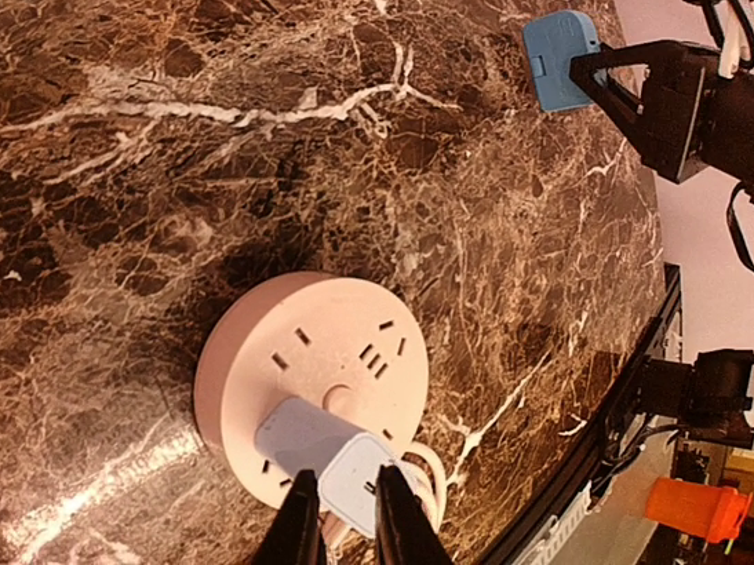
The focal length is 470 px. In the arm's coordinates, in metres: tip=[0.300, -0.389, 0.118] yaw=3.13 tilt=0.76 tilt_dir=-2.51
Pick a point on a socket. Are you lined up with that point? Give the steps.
Socket: pixel (320, 338)
Going straight down, the gripper lands at: (216, 397)
Offset right in the picture ≈ 0.042 m
Offset up in the picture ≈ 0.017 m
Picture right, in the arm's axes = (cos(yaw), sin(yaw)) = (cos(3.13), sin(3.13)) = (-1.000, 0.012)
Picture up, in the arm's axes = (-sin(yaw), cos(yaw)) = (-0.012, -1.000)
Move = offset right × picture right + offset up × picture up = 0.042 × (-1.000, 0.012) + 0.017 × (-0.012, -1.000) = (-0.042, -0.016) m
New position = tip + move = (0.300, -0.389) + (-0.042, -0.016) = (0.258, -0.405) m
Length of the move = √((-0.042)² + (-0.016)²) = 0.045 m
Lined up (within 0.02 m)? 0.045 ≥ 0.02, so no
